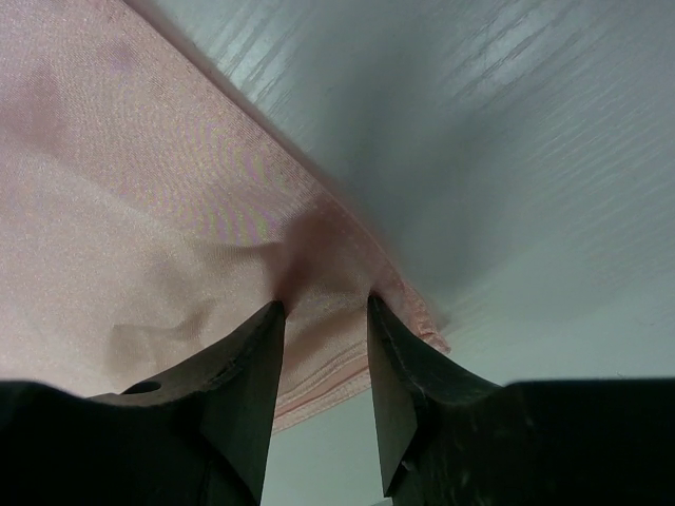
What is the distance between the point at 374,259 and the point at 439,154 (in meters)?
0.041

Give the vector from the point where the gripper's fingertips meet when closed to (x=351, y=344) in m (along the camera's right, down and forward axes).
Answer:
(0.010, 0.015, 0.013)

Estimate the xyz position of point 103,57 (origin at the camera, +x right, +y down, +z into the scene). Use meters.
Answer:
(-0.064, -0.054, 0.112)

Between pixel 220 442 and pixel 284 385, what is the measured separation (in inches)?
4.27

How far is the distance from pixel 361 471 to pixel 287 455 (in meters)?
0.040

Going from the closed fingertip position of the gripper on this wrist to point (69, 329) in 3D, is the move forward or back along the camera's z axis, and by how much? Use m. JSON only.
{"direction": "forward", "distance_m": 0.025}

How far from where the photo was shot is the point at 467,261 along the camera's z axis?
0.454 feet

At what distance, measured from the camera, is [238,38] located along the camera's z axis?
0.107m

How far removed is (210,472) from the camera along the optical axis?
0.068 m

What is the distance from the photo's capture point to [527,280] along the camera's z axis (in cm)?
14.1

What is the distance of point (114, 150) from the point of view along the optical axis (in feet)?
0.418

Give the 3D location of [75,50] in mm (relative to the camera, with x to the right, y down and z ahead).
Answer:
(-72, -56, 112)

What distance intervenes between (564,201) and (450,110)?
4.6 cm

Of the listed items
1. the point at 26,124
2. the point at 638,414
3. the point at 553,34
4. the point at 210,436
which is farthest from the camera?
the point at 26,124

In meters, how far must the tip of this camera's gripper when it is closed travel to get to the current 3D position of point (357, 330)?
0.017

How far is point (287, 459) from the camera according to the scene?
21.5cm

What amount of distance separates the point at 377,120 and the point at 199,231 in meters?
0.069

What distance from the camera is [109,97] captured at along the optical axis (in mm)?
119

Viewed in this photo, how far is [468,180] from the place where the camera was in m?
0.123

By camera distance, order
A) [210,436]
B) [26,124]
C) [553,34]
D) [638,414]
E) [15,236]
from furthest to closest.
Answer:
[15,236]
[26,124]
[553,34]
[210,436]
[638,414]

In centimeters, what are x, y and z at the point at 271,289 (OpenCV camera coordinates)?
(-2.5, 1.2, 15.1)

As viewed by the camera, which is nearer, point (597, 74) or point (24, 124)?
point (597, 74)

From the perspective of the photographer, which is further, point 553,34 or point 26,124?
point 26,124

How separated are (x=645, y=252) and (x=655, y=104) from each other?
0.048m

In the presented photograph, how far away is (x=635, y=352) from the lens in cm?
15.5

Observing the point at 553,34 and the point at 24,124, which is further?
the point at 24,124

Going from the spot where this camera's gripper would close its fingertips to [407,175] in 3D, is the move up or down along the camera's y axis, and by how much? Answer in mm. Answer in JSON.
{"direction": "up", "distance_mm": 43}
